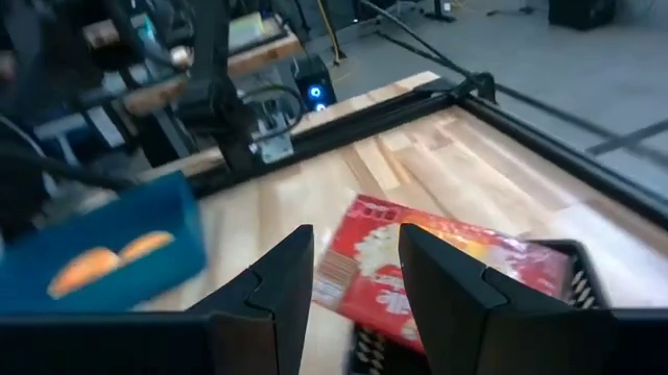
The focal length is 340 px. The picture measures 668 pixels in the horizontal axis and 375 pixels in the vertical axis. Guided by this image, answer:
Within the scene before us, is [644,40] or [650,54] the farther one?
[644,40]

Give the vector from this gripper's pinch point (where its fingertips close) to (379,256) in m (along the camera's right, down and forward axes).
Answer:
(0.024, 0.033, 0.140)

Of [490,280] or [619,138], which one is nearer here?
[490,280]

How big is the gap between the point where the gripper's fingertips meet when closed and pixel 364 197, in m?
0.19

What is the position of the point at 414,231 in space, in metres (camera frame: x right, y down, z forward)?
(0.024, 0.013, 0.098)

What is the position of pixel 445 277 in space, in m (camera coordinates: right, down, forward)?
(0.025, 0.020, 0.075)

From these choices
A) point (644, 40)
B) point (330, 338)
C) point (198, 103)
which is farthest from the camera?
point (644, 40)

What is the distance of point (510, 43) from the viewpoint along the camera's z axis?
2989mm

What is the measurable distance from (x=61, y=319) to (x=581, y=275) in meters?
0.28

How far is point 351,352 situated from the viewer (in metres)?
0.22

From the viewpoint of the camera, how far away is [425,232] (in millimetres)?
97

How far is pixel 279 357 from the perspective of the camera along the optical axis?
0.06m

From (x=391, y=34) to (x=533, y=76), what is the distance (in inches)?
84.24

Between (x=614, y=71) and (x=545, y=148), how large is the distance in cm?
241.1

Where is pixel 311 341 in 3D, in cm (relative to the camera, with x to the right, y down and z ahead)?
(-1.9, 13.5, 29.5)

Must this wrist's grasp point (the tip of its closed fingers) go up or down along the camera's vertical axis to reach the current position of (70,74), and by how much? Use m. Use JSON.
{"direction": "up", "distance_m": 0.100}

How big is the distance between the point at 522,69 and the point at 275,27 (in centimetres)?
192.8

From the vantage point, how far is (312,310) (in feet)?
1.05

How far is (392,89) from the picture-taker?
0.69 meters

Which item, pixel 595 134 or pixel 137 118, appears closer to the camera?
pixel 137 118

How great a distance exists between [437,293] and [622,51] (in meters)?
3.09

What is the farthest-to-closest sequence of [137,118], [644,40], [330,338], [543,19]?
[543,19]
[644,40]
[137,118]
[330,338]

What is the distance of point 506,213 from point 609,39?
3.08 metres

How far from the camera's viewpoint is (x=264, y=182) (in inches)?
21.37

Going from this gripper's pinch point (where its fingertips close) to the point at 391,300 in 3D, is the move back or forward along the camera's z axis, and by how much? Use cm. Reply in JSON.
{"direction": "forward", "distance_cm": 12.0}

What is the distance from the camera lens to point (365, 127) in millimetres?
561

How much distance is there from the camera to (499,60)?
108.77 inches
